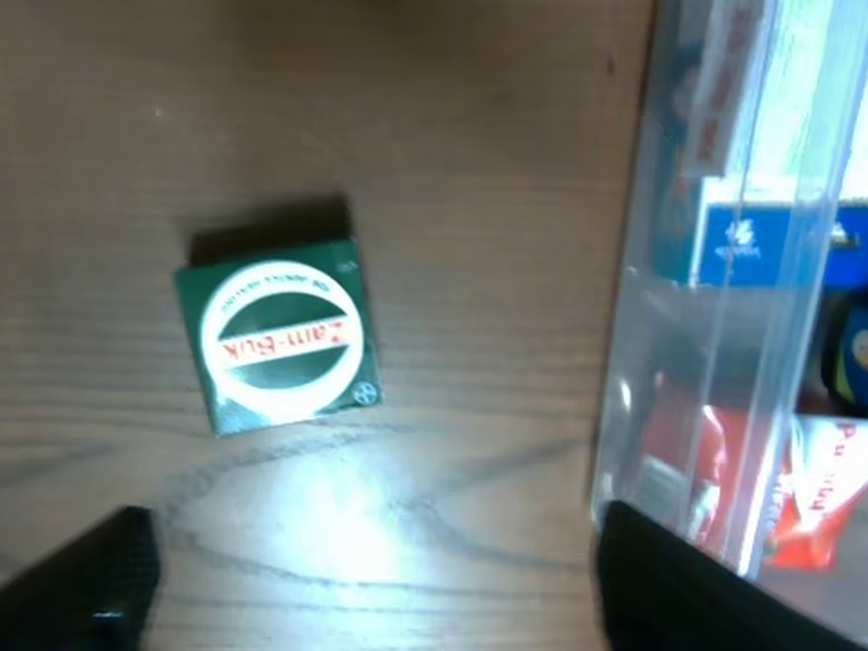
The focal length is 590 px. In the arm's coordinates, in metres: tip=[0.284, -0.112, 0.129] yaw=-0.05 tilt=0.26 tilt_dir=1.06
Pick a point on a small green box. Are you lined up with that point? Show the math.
Small green box: at (275, 313)
Where the gripper would land: (320, 355)
Gap right in the picture ~ -0.015 m
Gap up in the picture ~ 0.014 m
Picture right, in the arm's axes = (cos(yaw), sin(yaw)) = (cos(-0.05), sin(-0.05)) = (0.999, -0.050)
Picture up, in the arm's axes = (-sin(yaw), cos(yaw)) = (0.050, 0.999)
Move = gap right * picture right + gap up * picture up = -0.015 * (0.999, -0.050) + 0.014 * (0.050, 0.999) = (-0.014, 0.015) m
New position = tip + move = (0.284, -0.112) + (-0.014, 0.015) = (0.270, -0.097) m
Distance to move = sqrt((-0.014)**2 + 0.015**2) = 0.021 m
Lined up (within 0.02 m)? 0.021 >= 0.02, so no
